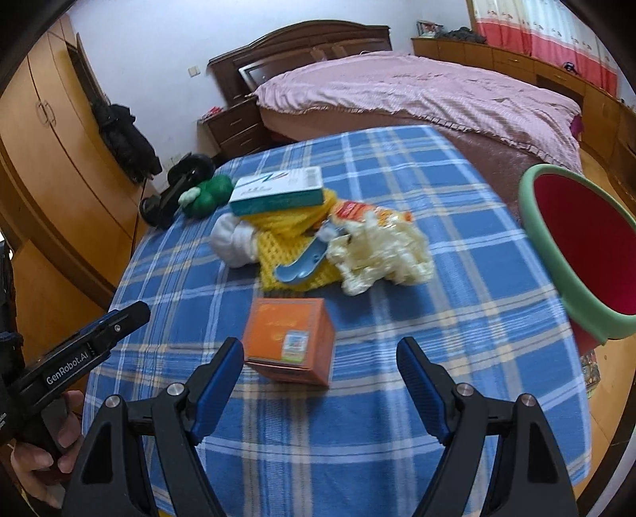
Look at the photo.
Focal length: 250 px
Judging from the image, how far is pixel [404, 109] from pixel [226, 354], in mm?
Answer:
914 millimetres
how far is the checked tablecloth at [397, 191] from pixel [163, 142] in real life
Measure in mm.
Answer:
2111 millimetres
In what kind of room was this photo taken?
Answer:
A bedroom
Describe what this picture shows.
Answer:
A black gripper reaches toward a table with a blue plaid cloth holding an orange box and a pile of assorted items, with a bed and wooden furniture behind it.
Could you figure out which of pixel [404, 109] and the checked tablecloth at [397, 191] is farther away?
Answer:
pixel [404, 109]
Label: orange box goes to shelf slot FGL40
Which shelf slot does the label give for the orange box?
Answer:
The label gives shelf slot FGL40.
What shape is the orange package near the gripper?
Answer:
A box, roughly cube-shaped
